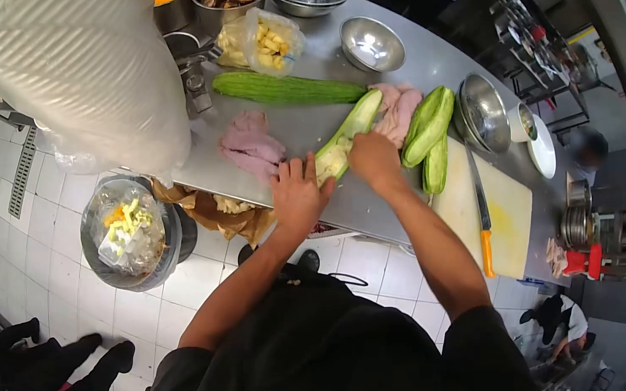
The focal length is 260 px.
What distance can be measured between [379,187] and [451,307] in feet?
0.687

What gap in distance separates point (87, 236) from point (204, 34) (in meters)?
0.760

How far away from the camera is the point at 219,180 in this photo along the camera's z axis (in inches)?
18.68

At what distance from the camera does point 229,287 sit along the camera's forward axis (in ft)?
1.136

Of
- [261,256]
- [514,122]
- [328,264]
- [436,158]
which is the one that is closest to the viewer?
[261,256]

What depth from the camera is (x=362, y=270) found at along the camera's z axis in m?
1.419

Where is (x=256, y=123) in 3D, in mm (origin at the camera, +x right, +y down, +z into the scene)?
(-107, -140, 480)

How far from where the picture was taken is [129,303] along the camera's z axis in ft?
3.459

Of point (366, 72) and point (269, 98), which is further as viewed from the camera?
point (366, 72)

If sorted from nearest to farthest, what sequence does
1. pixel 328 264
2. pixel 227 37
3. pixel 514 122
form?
pixel 227 37
pixel 514 122
pixel 328 264

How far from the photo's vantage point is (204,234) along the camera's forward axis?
124.7 cm

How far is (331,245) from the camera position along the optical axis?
1.406 metres

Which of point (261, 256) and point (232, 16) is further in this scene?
point (232, 16)

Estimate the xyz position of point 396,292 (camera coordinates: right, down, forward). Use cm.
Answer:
(51.6, 57.7, 142.8)

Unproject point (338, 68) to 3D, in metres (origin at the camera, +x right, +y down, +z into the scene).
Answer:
(0.068, -0.314, 0.585)

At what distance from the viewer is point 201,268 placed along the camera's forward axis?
1207mm

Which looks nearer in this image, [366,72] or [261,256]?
[261,256]

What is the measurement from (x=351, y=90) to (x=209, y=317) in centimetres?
52.6

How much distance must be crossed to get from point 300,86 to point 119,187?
0.696 metres

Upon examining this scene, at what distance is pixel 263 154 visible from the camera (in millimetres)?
460

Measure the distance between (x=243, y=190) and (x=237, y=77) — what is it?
236 millimetres

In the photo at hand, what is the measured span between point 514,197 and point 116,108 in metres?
0.895

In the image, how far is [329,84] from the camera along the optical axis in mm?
527
